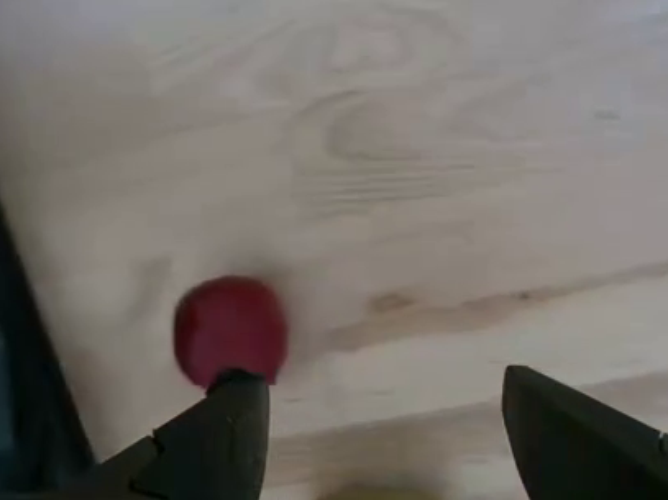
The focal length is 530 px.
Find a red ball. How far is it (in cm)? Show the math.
Pixel: (230, 330)
Endpoints: (172, 339), (288, 326)
Size in the image = sqrt((288 - 172)^2 + (339 - 326)^2) = 117 px
True size: about 4.6 cm
Distance from the camera = focal length * true size / size in the image = 530 * 4.6 / 117 = 20.8 cm
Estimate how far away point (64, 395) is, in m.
0.255
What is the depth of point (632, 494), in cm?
6.6
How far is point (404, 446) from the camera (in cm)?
25.1
